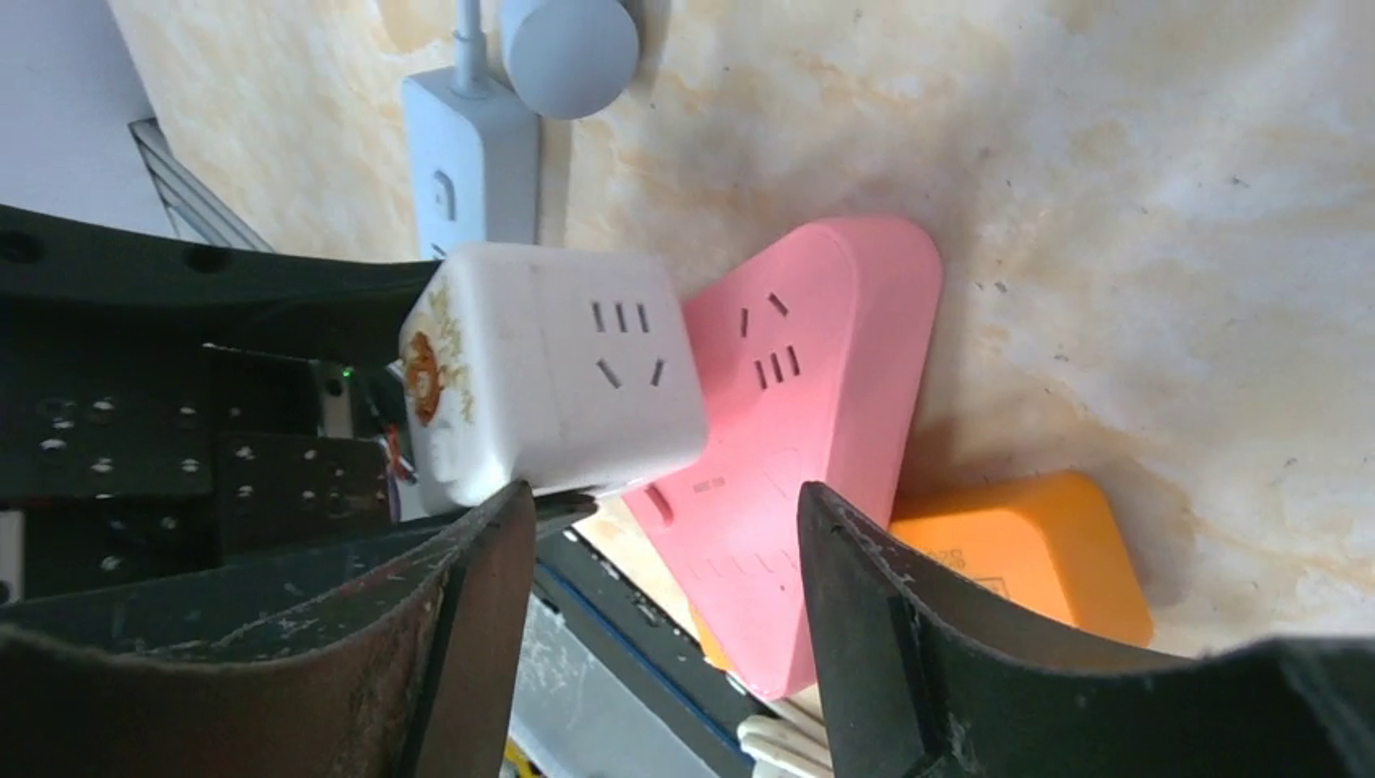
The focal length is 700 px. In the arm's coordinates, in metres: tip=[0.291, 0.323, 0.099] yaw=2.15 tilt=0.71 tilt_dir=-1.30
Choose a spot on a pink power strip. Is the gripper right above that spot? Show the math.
Pink power strip: at (809, 328)
Where the gripper would land: (775, 397)
Gap right in the picture: about 0.005 m
Gap up in the picture: about 0.020 m
Picture right, in the arm's axes = (cos(yaw), sin(yaw)) = (cos(2.15), sin(2.15)) = (-0.547, 0.837)
Picture up, in the arm's axes = (-sin(yaw), cos(yaw)) = (-0.837, -0.547)
Move = gap right * picture right + gap up * picture up = 0.005 * (-0.547, 0.837) + 0.020 * (-0.837, -0.547) = (-0.019, -0.007) m
Target = tip + move = (0.291, 0.323) + (-0.019, -0.007) = (0.272, 0.316) m
Distance to move = sqrt((-0.019)^2 + (-0.007)^2) = 0.02025 m
Lined up (within 0.02 m)? 0.02025 >= 0.02, so no
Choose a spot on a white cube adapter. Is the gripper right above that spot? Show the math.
White cube adapter: at (556, 404)
Where the gripper would land: (775, 397)
Gap right in the picture: about -0.024 m
Gap up in the picture: about 0.016 m
Picture right, in the arm's axes = (cos(yaw), sin(yaw)) = (cos(2.15), sin(2.15)) = (-0.547, 0.837)
Picture up, in the arm's axes = (-sin(yaw), cos(yaw)) = (-0.837, -0.547)
Move = gap right * picture right + gap up * picture up = -0.024 * (-0.547, 0.837) + 0.016 * (-0.837, -0.547) = (0.000, -0.029) m
Target = tip + move = (0.291, 0.323) + (0.000, -0.029) = (0.291, 0.294) m
Distance to move = sqrt(0.000^2 + (-0.029)^2) = 0.029 m
Lined up (within 0.02 m)? 0.029 >= 0.02, so no
